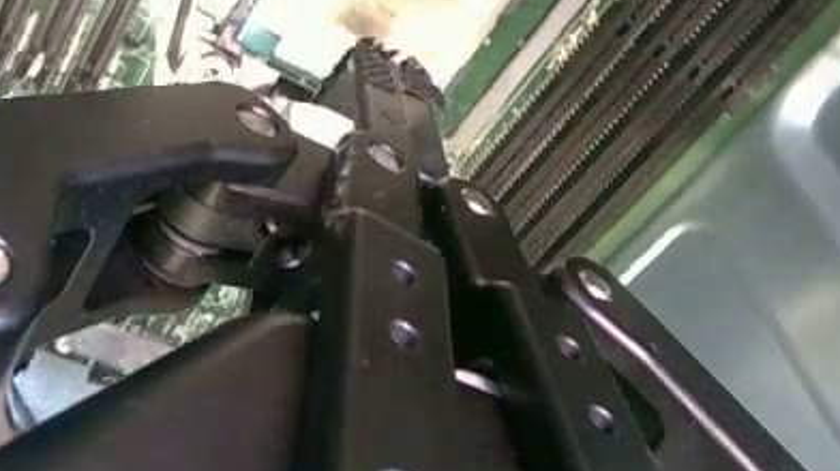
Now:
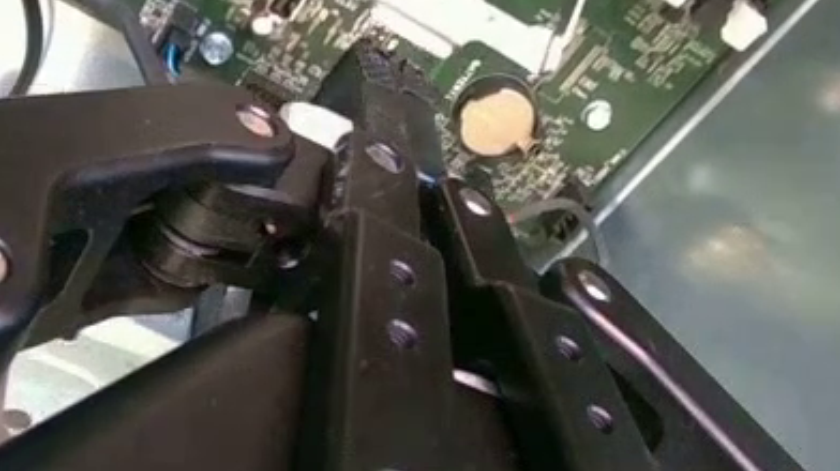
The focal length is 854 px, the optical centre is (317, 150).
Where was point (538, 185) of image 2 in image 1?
hidden
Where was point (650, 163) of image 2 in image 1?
hidden
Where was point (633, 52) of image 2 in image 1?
hidden
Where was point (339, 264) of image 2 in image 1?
on the gripper
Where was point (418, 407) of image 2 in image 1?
on the gripper
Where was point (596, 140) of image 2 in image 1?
hidden
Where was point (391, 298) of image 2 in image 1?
on the gripper
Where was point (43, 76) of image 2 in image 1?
out of view
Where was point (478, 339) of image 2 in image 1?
on the gripper
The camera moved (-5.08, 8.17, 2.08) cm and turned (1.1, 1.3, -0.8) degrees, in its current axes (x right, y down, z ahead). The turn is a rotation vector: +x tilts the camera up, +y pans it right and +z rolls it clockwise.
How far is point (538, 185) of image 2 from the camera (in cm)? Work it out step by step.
In image 1: hidden, so can't triangulate
Depth ~ 23.7 cm
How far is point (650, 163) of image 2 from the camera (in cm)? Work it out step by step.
In image 1: hidden, so can't triangulate
Depth ~ 22.5 cm
